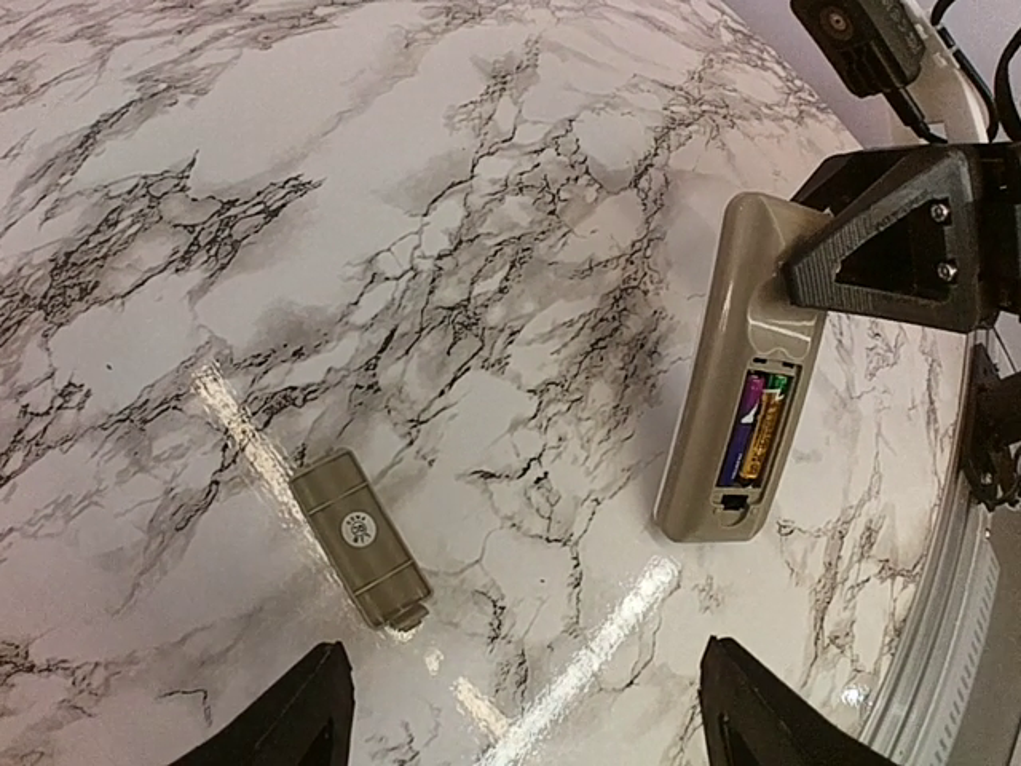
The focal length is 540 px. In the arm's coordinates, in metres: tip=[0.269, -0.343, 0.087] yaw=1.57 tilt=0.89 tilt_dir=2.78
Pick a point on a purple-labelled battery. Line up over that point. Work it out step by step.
Purple-labelled battery: pixel (742, 430)
Going straight down, the gripper lands at: (431, 646)
Offset right in the image ≈ 0.097 m
Offset up in the image ≈ 0.070 m
Image right, in the arm's axes = (cos(yaw), sin(yaw)) = (cos(1.57), sin(1.57)) = (0.001, 1.000)
Image up, in the arm's axes = (-sin(yaw), cos(yaw)) = (-1.000, 0.001)
Move = offset right × image right + offset up × image up = 0.097 × (0.001, 1.000) + 0.070 × (-1.000, 0.001) = (-0.070, 0.097) m
Goal = tip + move = (0.269, -0.343) + (-0.070, 0.097) = (0.199, -0.246) m
Length of the move = √((-0.070)² + 0.097²) = 0.120 m
Already lined up (within 0.02 m)? 0.120 ≥ 0.02, so no
